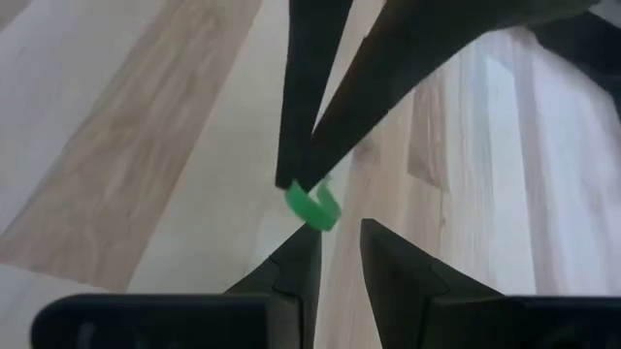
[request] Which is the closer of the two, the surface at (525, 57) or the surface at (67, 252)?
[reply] The surface at (67, 252).
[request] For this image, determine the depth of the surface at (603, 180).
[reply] 35.4 cm.
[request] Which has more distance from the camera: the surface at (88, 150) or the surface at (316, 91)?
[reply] The surface at (88, 150).
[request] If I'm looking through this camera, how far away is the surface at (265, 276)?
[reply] 6.5 cm.
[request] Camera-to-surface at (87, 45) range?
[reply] 15.0 cm.
